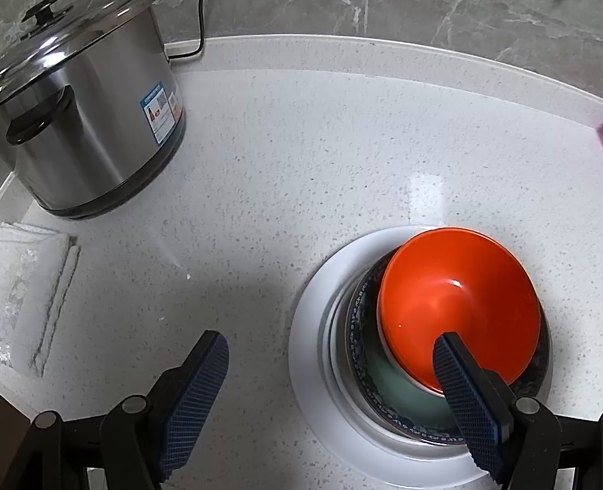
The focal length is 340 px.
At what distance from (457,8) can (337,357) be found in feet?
1.485

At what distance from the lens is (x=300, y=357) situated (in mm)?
243

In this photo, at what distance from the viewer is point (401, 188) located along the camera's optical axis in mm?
330

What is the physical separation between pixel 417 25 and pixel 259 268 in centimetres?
39.1

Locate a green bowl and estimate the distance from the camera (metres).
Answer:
(404, 390), 0.169 metres

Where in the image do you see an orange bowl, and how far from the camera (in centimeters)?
[454,303], 21.2 centimeters

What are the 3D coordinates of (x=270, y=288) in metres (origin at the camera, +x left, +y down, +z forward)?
(0.027, 0.037, 0.283)

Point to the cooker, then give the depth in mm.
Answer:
(84,112), 247 mm

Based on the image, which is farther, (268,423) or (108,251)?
(108,251)

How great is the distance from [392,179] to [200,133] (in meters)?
0.247

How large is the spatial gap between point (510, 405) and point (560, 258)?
295 millimetres

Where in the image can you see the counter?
(317, 161)

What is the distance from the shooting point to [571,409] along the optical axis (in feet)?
0.624

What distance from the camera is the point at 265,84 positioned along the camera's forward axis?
0.457 m

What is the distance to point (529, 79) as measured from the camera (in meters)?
0.371

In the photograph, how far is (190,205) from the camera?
341mm

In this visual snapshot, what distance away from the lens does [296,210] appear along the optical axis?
12.80 inches

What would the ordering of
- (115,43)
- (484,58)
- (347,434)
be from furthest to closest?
(484,58)
(115,43)
(347,434)

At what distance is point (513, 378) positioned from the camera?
0.148 meters

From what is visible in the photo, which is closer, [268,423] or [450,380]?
[450,380]

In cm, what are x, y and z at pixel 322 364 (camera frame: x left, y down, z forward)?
(-1.5, 8.9, 23.8)
